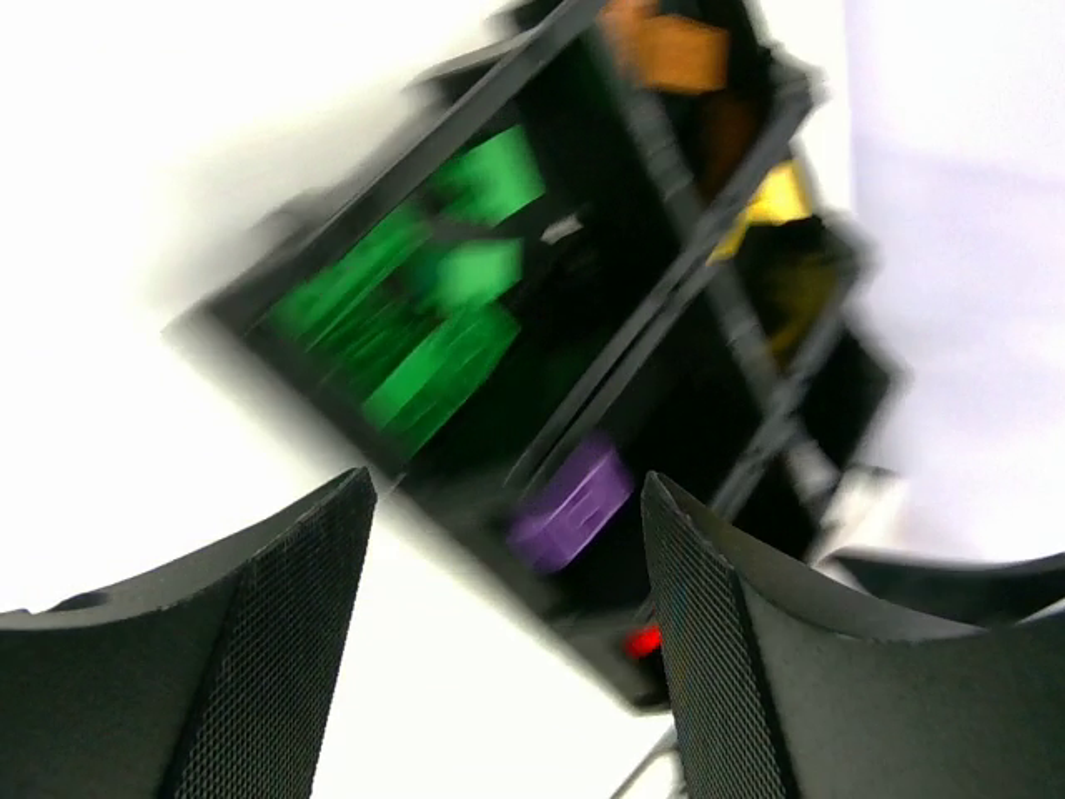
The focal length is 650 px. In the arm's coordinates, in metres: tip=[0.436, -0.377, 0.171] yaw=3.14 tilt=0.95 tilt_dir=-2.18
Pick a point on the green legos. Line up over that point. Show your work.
Green legos: pixel (443, 362)
Where the gripper would land: (321, 414)
Gap right in the image: about 0.056 m
Gap up in the image: about 0.016 m
Image right, in the arm's axes = (cos(yaw), sin(yaw)) = (cos(3.14), sin(3.14)) = (-1.000, 0.002)
Image up, in the arm's axes = (-sin(yaw), cos(yaw)) = (-0.002, -1.000)
Move = gap right * image right + gap up * image up = 0.056 * (-1.000, 0.002) + 0.016 * (-0.002, -1.000) = (-0.056, -0.016) m
Goal = tip + move = (0.436, -0.377) + (-0.056, -0.016) = (0.380, -0.393) m
Length of the move = sqrt((-0.056)^2 + (-0.016)^2) = 0.058 m
Lined up before the move (within 0.02 m)? 0.058 >= 0.02, so no
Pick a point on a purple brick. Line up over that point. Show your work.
Purple brick: pixel (569, 501)
Where the gripper would land: (321, 414)
Gap right in the image: about 0.127 m
Gap up in the image: about -0.058 m
Image right, in the arm's axes = (cos(yaw), sin(yaw)) = (cos(3.14), sin(3.14)) = (-1.000, 0.002)
Image up, in the arm's axes = (-sin(yaw), cos(yaw)) = (-0.002, -1.000)
Move = gap right * image right + gap up * image up = 0.127 * (-1.000, 0.002) + (-0.058) * (-0.002, -1.000) = (-0.127, 0.058) m
Goal = tip + move = (0.436, -0.377) + (-0.127, 0.058) = (0.309, -0.319) m
Length of the move = sqrt((-0.127)^2 + 0.058^2) = 0.140 m
Lined up before the move (within 0.02 m)? 0.140 >= 0.02, so no
